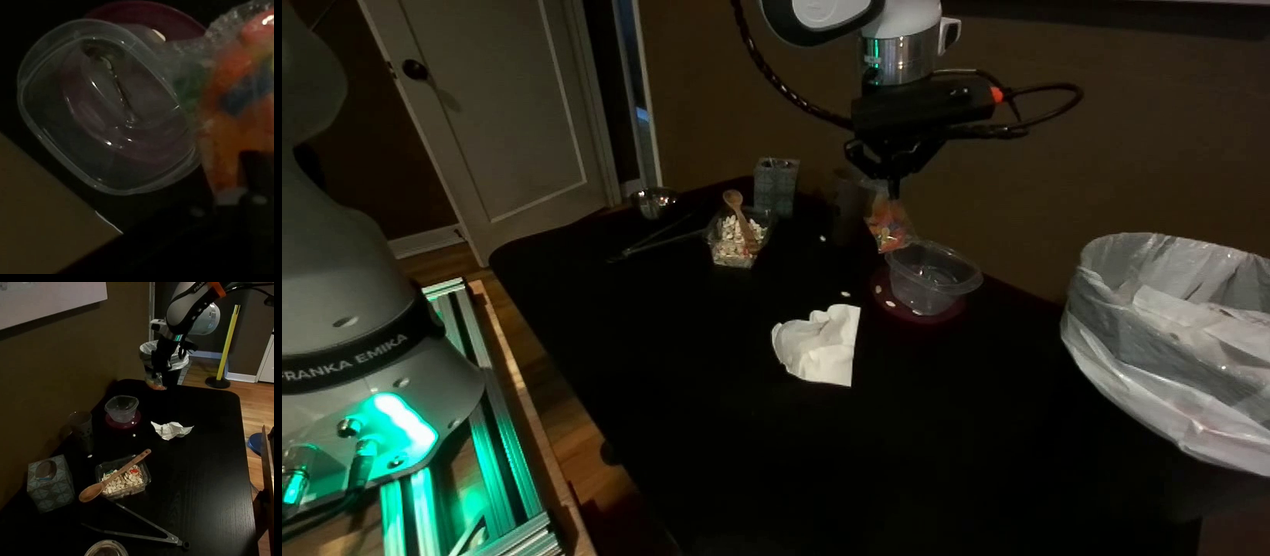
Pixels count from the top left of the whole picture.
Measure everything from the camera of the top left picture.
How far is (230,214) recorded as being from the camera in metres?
0.127

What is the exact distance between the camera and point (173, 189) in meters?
0.545

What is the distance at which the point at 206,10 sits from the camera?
0.408m

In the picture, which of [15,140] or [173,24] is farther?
[15,140]

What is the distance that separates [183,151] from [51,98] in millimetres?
150

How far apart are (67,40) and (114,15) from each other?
74 millimetres

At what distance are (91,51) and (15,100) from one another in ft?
0.625

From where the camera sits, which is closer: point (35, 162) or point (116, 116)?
point (116, 116)

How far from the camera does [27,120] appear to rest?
440 mm

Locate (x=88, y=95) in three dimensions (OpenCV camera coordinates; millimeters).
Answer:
(-52, -45, 491)

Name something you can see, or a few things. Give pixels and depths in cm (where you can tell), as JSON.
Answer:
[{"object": "bag", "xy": [271, 78]}, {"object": "maroon disc", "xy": [148, 13], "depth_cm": 41.1}]

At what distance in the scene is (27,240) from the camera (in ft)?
1.778

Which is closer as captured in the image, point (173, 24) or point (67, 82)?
point (173, 24)

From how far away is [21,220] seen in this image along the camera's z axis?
0.548 metres

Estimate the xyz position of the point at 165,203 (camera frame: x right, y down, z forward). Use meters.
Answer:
(0.037, 0.085, 0.563)

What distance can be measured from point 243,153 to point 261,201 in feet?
0.128

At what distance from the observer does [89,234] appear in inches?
23.71

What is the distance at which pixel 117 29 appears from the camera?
35.2 cm
